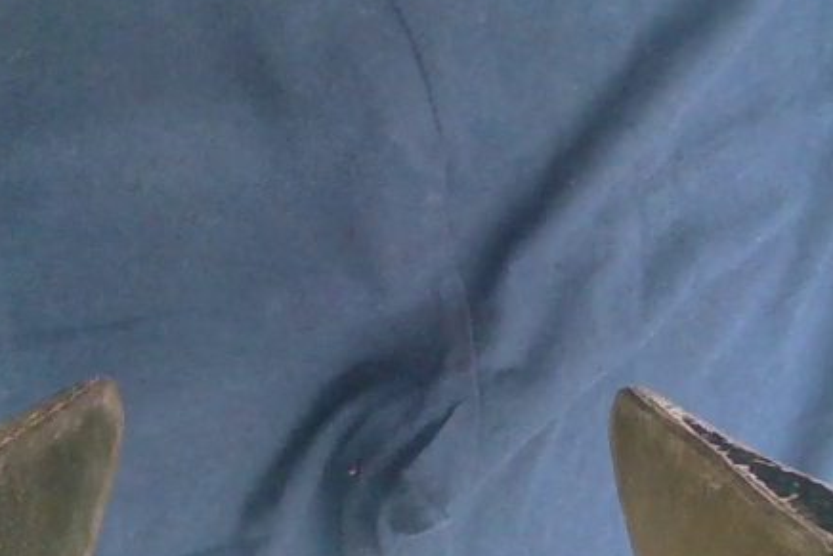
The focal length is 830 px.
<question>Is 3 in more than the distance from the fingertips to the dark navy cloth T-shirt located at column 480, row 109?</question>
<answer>No</answer>
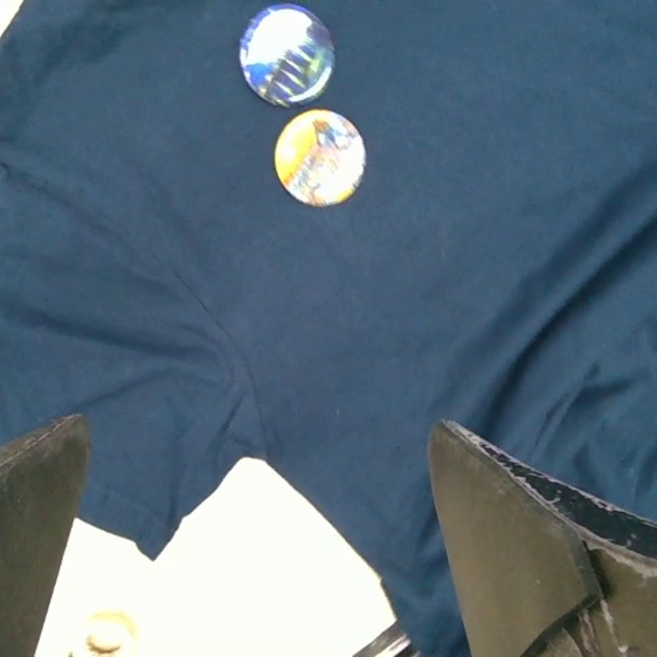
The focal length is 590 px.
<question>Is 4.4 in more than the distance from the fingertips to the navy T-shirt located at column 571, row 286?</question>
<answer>No</answer>
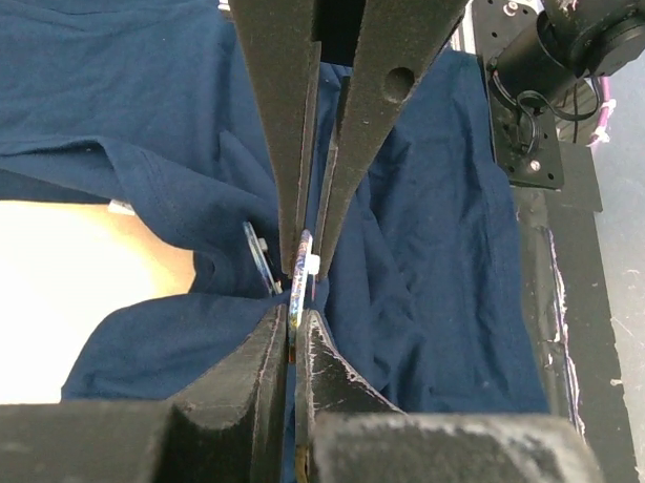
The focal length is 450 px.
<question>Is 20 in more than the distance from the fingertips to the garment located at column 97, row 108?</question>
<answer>Yes</answer>
